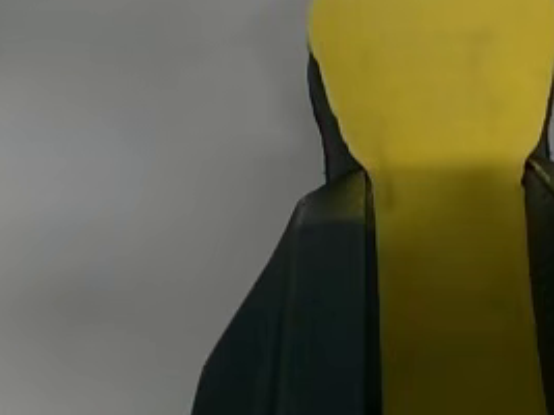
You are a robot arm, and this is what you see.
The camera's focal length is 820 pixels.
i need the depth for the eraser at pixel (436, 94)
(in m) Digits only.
0.101
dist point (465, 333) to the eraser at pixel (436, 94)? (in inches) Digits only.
1.2
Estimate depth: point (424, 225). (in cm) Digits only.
9.6
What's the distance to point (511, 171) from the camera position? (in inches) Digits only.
3.8
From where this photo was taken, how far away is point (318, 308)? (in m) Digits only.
0.071
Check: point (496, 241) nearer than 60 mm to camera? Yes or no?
No
